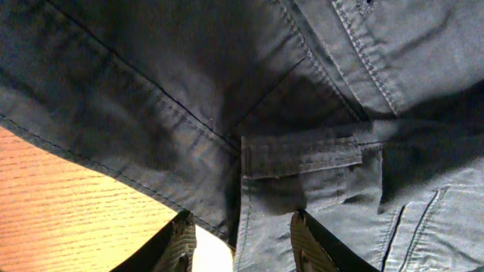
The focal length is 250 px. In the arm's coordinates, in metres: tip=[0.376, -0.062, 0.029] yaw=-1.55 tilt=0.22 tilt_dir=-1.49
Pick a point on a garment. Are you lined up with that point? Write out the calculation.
Garment: pixel (259, 108)
Where the gripper would land: (228, 177)
Offset right in the image ≈ 0.017 m
Offset up in the image ≈ 0.034 m
Image right, in the arm's axes = (cos(yaw), sin(yaw)) = (cos(-1.55), sin(-1.55)) = (0.021, -1.000)
Image up, in the arm's axes = (-sin(yaw), cos(yaw)) = (1.000, 0.021)
Move = offset right · image right + offset up · image up = 0.017 · (0.021, -1.000) + 0.034 · (1.000, 0.021) = (0.034, -0.016) m
Goal = tip + move = (0.376, -0.062) + (0.034, -0.016) = (0.410, -0.078) m
Length of the move = √(0.034² + (-0.016)²) = 0.038 m
Lined up (within 0.02 m)? 0.038 ≥ 0.02, so no
